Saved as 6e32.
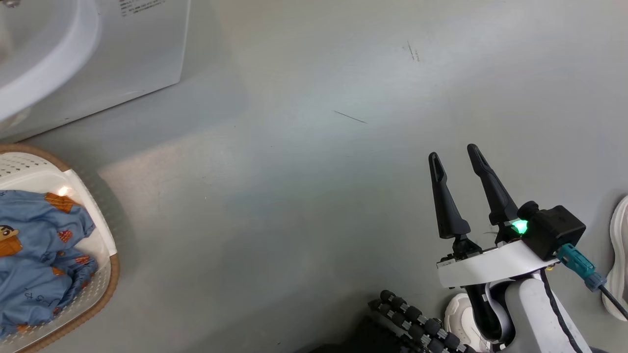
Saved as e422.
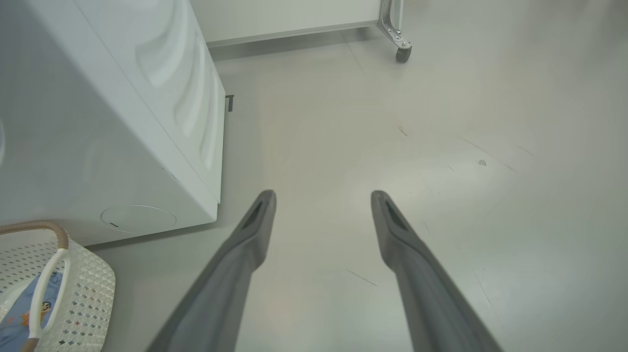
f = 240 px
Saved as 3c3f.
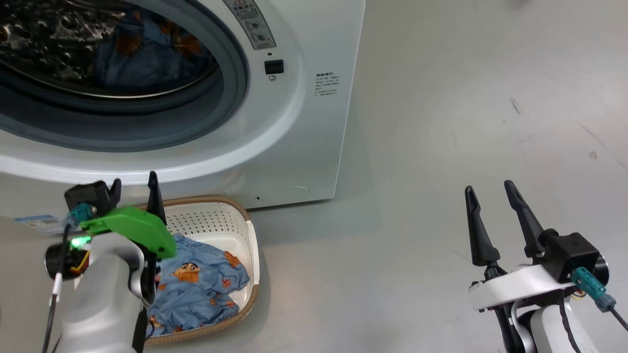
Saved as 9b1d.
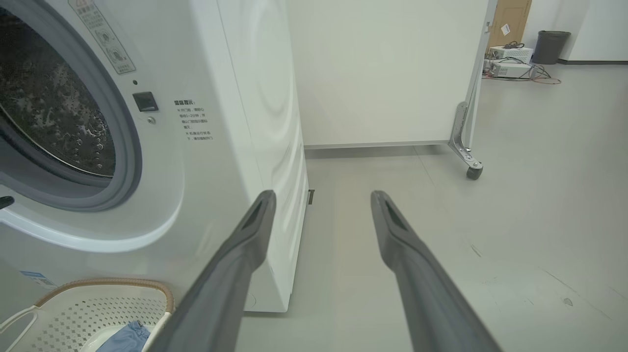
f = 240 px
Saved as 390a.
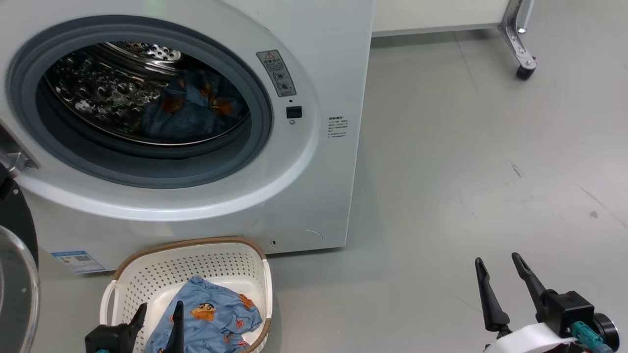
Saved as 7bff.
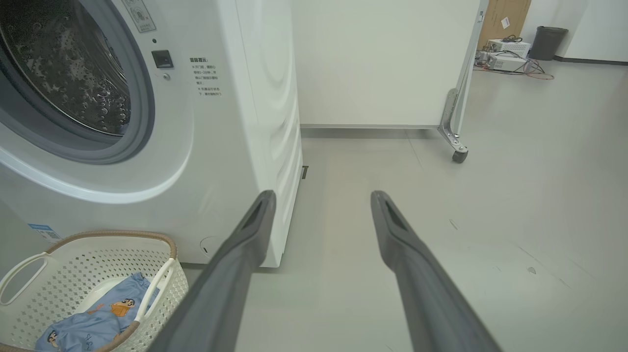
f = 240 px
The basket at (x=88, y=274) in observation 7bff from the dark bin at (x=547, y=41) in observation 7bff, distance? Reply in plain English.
As the crow flies, the basket at (x=88, y=274) in observation 7bff to the dark bin at (x=547, y=41) in observation 7bff is 456 cm.
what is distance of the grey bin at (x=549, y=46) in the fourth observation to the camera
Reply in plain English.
The camera's distance to the grey bin at (x=549, y=46) in the fourth observation comes out to 272 cm.
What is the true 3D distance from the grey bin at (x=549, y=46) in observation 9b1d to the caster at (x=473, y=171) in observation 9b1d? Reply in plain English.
distance from the grey bin at (x=549, y=46) in observation 9b1d to the caster at (x=473, y=171) in observation 9b1d is roughly 341 cm
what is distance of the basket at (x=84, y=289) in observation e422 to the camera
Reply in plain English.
The z-distance from the camera to the basket at (x=84, y=289) in observation e422 is 36 cm.
